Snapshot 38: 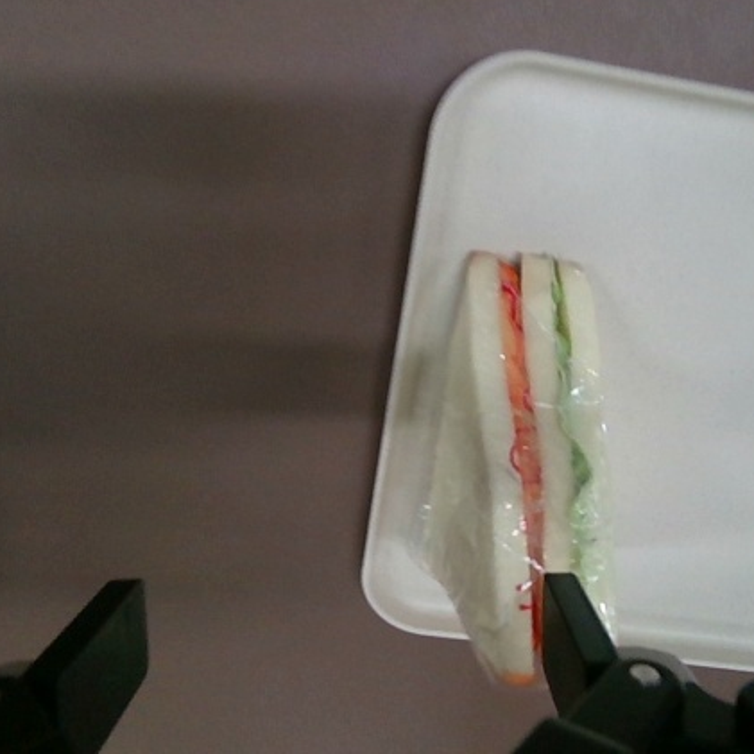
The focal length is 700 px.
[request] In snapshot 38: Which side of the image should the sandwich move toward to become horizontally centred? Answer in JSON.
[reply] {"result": "left"}
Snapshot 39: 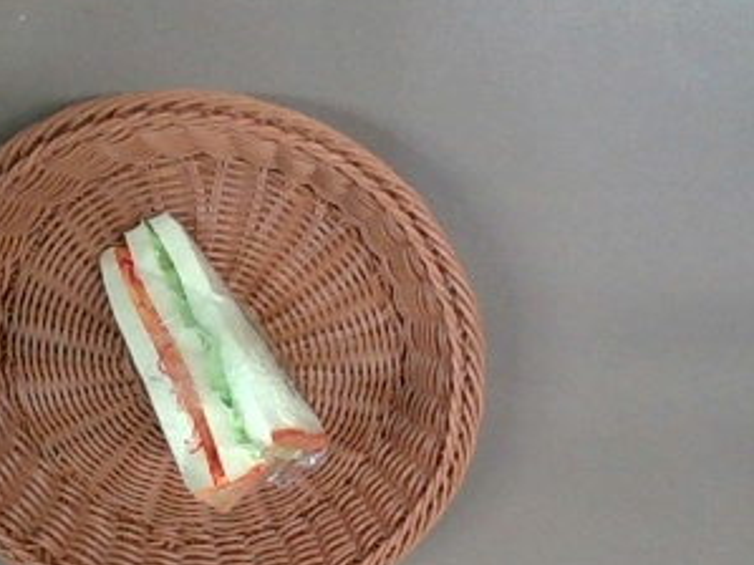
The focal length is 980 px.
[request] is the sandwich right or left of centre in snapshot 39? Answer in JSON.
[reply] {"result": "left"}
